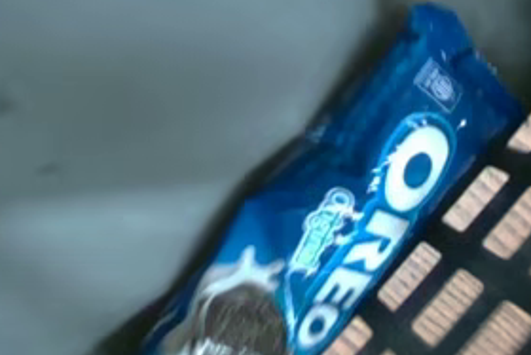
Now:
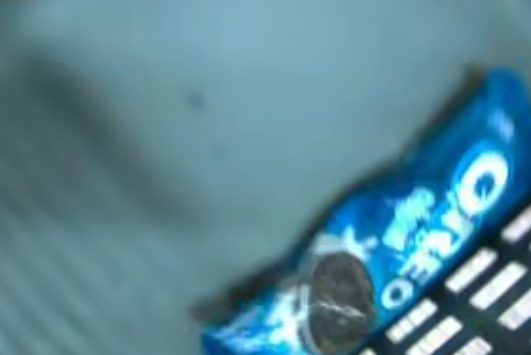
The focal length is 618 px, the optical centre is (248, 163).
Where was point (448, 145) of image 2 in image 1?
[367, 115]
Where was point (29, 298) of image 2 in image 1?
out of view
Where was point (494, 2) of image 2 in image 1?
out of view
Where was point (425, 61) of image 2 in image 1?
out of view
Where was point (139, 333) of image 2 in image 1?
out of view
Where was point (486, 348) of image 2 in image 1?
out of view
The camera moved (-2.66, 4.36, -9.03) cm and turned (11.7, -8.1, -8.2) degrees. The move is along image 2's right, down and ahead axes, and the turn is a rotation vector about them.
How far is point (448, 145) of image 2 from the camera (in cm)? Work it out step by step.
Same point in image 1: (367, 115)
Lens distortion: small
With the camera's turn undone = (367, 115) rotated by (-11.7, 8.1, 8.2) degrees = (459, 267)
Disparity in y = 267 - 145 = 122 px
Pixels from centre = 267 - 163 = 104 px
Depth = (focal length * move down - pixels from centre * move ahead) / disparity = (618 * 4.36 - 104 * (-9.03)) / 122 = (2694.48 - (-939.12)) / 122 = 3633.6 / 122 = 29.8 cm
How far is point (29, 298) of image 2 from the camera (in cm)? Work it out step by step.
Same point in image 1: out of view, so can't triangulate
Estimated depth ~ 31.0 cm
